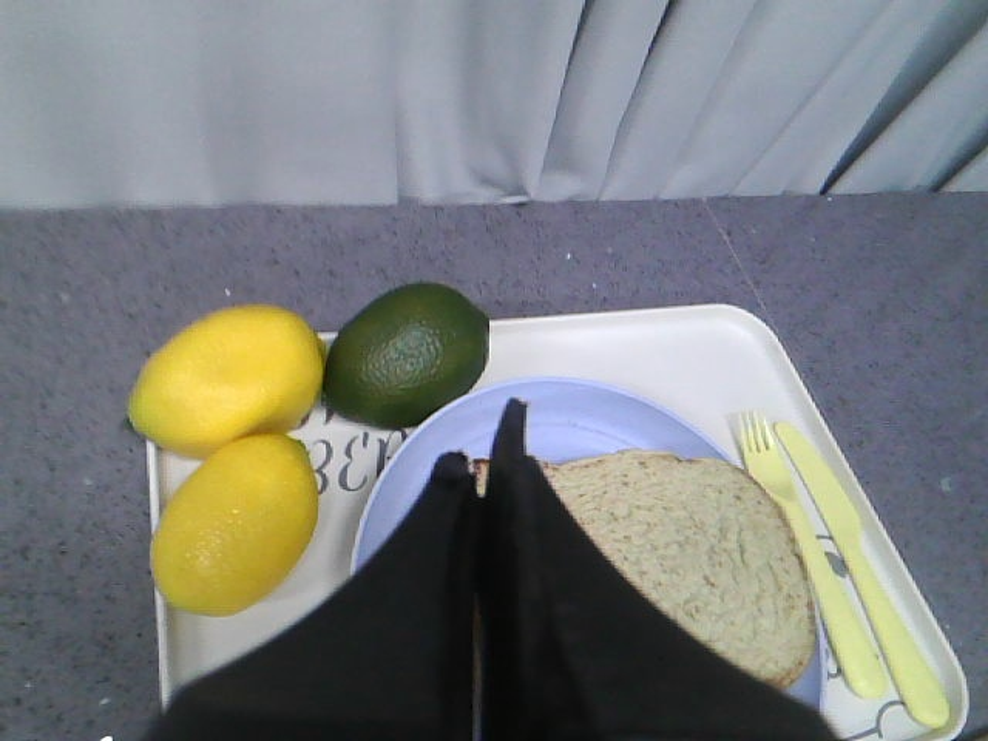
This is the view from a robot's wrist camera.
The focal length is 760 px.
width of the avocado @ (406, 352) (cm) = 6.0
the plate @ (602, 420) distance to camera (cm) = 42.7
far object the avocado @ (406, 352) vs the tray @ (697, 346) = tray
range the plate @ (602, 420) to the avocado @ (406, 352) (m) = 0.133
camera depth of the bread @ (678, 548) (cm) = 32.7
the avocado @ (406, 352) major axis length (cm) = 8.8
